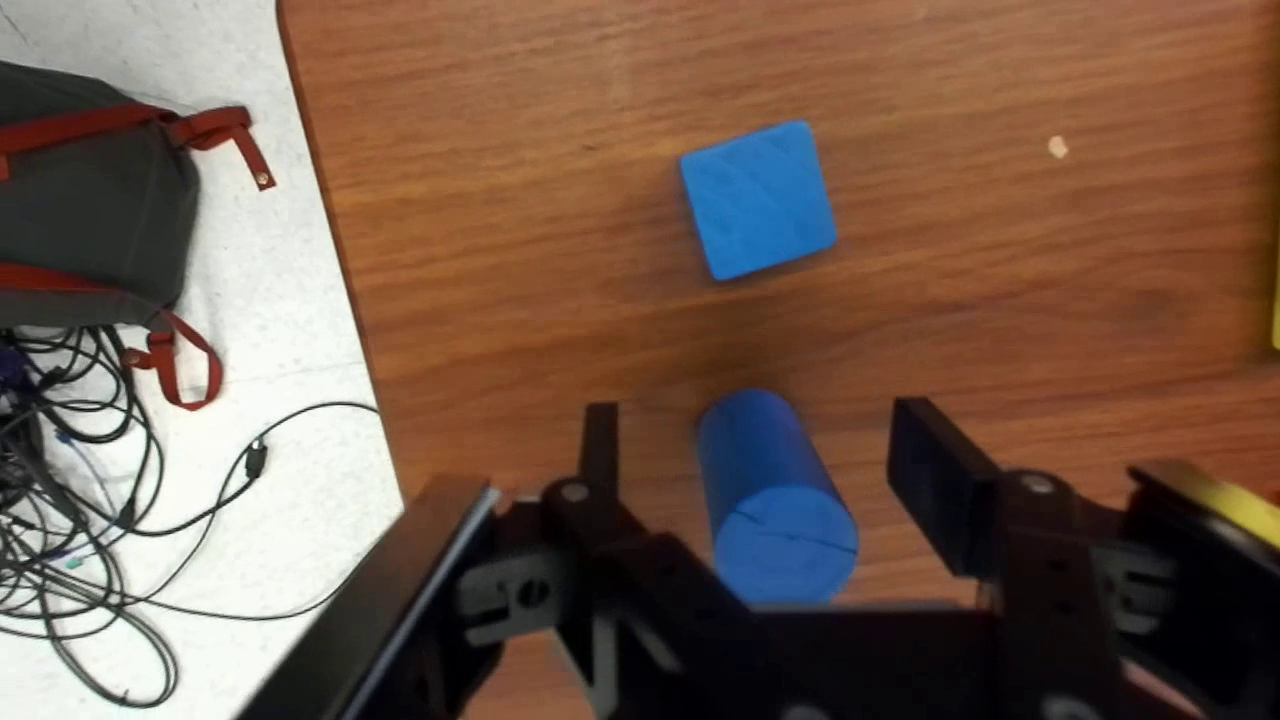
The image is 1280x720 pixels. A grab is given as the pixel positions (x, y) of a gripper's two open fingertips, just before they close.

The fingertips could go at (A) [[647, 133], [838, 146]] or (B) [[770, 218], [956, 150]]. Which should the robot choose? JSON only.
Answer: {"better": "A", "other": "finger_hits_object"}

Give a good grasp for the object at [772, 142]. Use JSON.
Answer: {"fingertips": [[645, 223], [850, 162]]}

